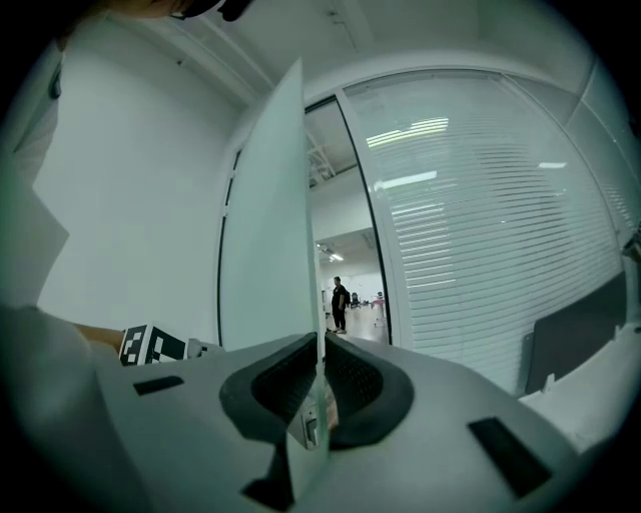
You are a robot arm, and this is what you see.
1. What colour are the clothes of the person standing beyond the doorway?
The person's clothes are black.
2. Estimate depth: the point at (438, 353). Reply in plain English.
Relative to the camera, the point at (438, 353) sits at a depth of 1.1 feet.
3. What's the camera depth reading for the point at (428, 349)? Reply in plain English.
The point at (428, 349) sits 1.1 feet from the camera.
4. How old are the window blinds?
I can't tell the age of the blinds from this photo.
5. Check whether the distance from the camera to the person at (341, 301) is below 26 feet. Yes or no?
yes
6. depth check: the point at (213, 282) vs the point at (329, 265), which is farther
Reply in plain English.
Of the point at (213, 282) and the point at (329, 265), the more remote from the camera is the point at (329, 265).
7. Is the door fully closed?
No, the door is standing open.
